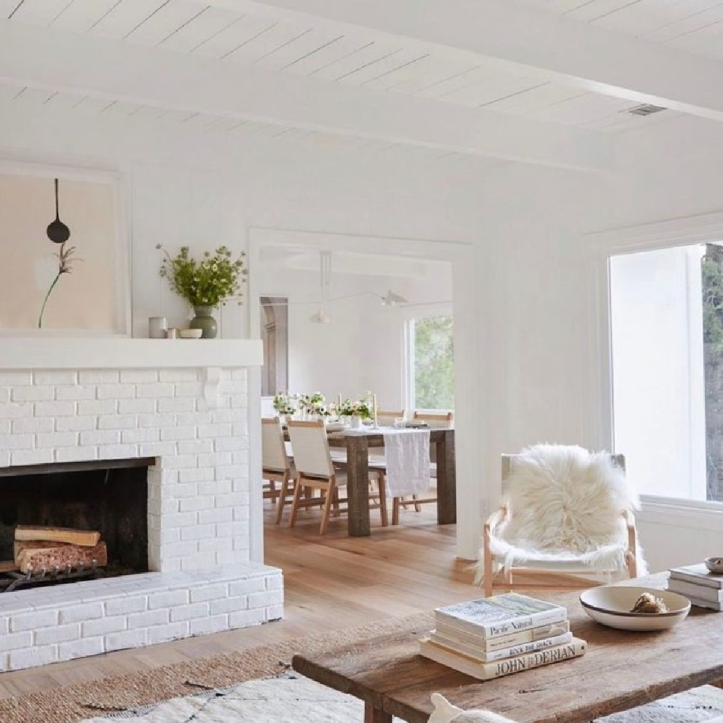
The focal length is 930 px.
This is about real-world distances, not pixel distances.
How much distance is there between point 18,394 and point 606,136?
333 centimetres

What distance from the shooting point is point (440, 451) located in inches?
291

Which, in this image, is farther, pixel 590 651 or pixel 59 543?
pixel 59 543

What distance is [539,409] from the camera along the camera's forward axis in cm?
557

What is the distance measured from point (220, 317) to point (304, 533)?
8.29 ft

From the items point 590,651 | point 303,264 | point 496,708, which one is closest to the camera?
point 496,708

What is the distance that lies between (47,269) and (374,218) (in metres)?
1.94

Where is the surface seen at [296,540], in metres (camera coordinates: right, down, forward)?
(-0.46, 1.27, 6.58)

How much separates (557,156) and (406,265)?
4.99 meters

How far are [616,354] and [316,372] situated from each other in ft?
17.4

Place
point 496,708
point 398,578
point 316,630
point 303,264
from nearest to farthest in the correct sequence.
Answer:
1. point 496,708
2. point 316,630
3. point 398,578
4. point 303,264

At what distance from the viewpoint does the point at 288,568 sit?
5.62 meters

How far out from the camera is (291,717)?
3184 mm

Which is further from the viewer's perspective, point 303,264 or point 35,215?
point 303,264

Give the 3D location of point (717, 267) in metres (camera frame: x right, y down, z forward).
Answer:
(1.83, -0.48, 4.78)

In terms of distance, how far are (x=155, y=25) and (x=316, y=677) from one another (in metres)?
2.40

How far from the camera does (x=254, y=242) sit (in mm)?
5000

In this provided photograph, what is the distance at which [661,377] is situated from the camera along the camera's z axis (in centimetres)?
505

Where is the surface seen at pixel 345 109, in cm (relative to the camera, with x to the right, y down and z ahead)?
(-7, -113, 419)

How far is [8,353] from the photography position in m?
4.04

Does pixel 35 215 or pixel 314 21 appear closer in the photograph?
pixel 314 21

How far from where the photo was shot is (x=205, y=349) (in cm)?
454

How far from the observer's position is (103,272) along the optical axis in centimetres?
445
